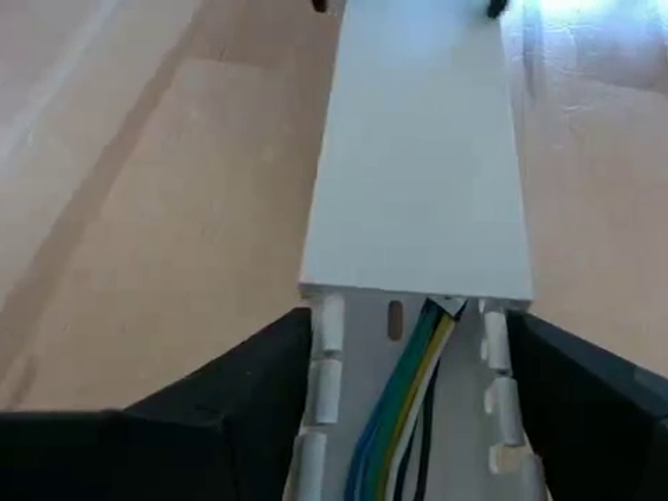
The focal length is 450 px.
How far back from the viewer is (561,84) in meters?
0.191

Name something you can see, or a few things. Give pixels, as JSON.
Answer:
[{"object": "cables", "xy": [402, 404]}]

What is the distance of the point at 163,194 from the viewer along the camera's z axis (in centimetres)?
16.9

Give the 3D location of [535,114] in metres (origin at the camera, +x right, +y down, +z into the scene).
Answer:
(0.084, -0.057, 0.183)

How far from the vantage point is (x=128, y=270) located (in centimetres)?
15.5

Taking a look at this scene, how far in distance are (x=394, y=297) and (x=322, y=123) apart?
4.29 inches

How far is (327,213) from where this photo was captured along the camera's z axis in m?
0.103

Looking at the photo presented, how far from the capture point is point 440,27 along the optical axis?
13.3 centimetres

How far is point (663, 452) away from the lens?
0.052 metres

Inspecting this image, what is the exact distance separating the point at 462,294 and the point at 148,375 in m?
0.098

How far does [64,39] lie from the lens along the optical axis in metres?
0.210

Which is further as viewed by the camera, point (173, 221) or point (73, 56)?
point (73, 56)

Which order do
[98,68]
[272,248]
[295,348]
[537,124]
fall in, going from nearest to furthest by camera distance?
[295,348] → [272,248] → [537,124] → [98,68]

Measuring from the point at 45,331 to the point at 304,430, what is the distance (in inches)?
4.09

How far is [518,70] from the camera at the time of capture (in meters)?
0.195

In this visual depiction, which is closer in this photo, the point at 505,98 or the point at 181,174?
the point at 505,98

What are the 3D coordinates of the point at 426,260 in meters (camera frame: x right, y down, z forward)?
(0.020, 0.002, 0.097)

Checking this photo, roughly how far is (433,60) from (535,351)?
8.6 centimetres
